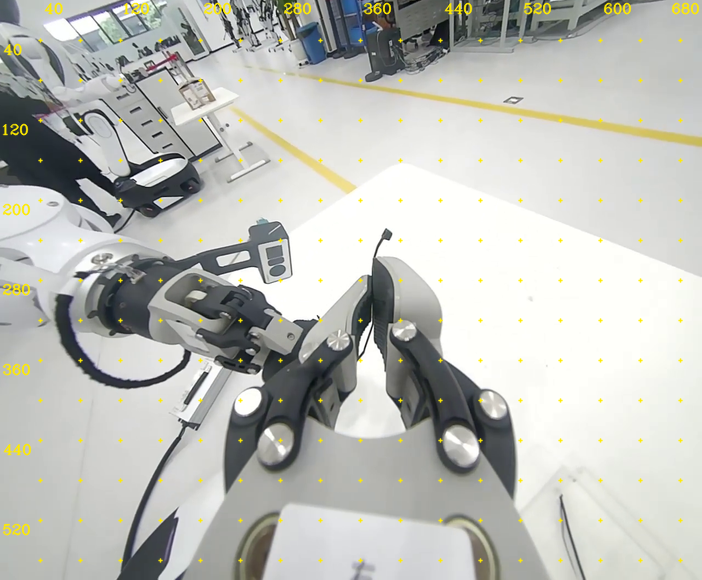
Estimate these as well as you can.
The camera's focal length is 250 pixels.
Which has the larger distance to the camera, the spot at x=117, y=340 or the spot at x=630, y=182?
the spot at x=117, y=340
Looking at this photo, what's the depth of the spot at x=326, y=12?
roughly 4.09 metres
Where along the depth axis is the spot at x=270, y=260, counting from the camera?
roughly 0.26 metres
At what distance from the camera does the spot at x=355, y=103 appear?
roughly 3.09 metres
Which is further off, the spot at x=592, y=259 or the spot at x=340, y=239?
the spot at x=340, y=239
